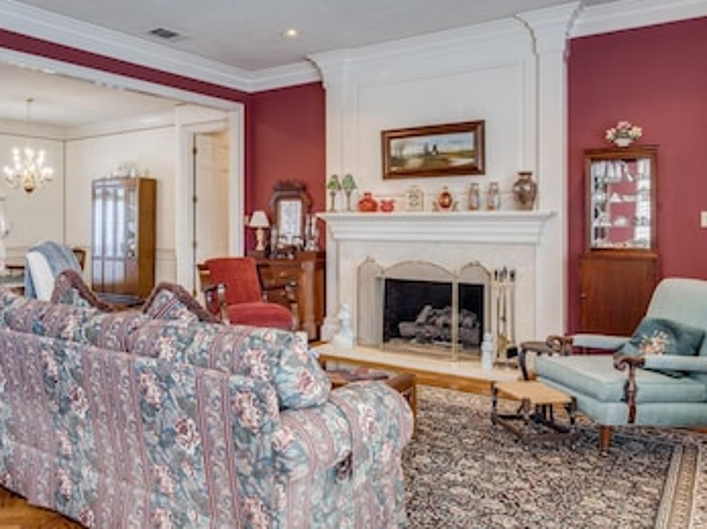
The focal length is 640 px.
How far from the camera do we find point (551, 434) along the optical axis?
4084 mm

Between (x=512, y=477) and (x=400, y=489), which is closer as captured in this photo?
(x=400, y=489)

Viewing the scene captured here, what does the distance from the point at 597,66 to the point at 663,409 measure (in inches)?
115

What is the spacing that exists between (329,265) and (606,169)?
8.67 ft

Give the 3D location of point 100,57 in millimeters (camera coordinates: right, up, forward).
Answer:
(-2226, 1828, 5261)

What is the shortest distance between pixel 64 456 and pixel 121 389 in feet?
1.95

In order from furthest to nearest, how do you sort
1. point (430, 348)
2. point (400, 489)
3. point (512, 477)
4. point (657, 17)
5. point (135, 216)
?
point (135, 216), point (430, 348), point (657, 17), point (512, 477), point (400, 489)

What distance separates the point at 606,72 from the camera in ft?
17.9

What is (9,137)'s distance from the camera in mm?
9288

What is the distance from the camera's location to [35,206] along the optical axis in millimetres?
9794

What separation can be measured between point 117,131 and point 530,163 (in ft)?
21.7

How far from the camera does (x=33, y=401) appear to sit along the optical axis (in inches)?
105

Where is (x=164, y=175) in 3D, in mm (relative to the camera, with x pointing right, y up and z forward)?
(-2872, 1339, 9298)

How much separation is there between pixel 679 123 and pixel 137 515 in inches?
188

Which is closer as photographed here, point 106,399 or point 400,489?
point 106,399

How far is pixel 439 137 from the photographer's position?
6061 millimetres

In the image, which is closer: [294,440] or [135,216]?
[294,440]

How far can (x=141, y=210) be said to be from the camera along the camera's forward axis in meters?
9.08

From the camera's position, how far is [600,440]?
3.88 metres

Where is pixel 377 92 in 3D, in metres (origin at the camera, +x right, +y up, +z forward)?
(0.21, 1.70, 6.34)

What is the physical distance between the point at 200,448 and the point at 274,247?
4.89 m

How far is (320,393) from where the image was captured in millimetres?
2196

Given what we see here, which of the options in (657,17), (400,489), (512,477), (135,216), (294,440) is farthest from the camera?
(135,216)
